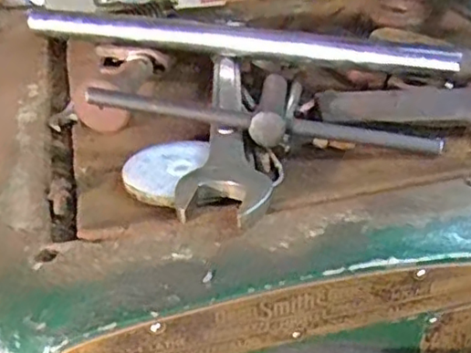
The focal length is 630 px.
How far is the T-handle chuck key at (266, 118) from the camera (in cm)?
43.9
